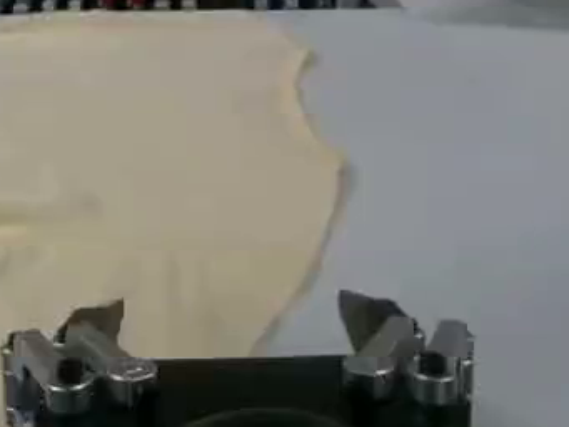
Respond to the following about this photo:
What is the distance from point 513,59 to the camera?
575 mm

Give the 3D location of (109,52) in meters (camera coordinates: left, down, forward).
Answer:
(0.179, -0.164, 0.541)

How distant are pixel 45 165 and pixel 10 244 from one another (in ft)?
0.276

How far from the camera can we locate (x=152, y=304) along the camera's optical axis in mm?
279

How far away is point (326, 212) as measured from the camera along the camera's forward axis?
0.349 m

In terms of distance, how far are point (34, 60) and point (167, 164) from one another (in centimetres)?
24.3

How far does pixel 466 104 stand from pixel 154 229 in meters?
0.301

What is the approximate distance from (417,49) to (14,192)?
0.426 metres

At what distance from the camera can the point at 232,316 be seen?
0.912ft

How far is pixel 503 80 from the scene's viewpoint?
0.531 m

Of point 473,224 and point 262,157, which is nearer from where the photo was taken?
point 473,224

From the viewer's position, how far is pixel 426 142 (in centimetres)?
43.0

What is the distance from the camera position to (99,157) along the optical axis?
38.4 centimetres

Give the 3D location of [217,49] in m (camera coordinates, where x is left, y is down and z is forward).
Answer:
(0.070, -0.170, 0.561)

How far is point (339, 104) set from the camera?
475 mm

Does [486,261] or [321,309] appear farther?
[486,261]

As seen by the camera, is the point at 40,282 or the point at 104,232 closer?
the point at 40,282

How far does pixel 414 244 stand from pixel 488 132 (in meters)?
0.162

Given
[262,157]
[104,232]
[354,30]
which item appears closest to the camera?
[104,232]

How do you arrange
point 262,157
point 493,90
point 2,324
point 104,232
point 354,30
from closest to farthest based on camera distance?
point 2,324 < point 104,232 < point 262,157 < point 493,90 < point 354,30

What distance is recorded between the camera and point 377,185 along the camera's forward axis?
1.246 feet

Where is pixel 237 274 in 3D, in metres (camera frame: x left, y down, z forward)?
(0.026, 0.033, 0.301)

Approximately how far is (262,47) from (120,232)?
319 millimetres
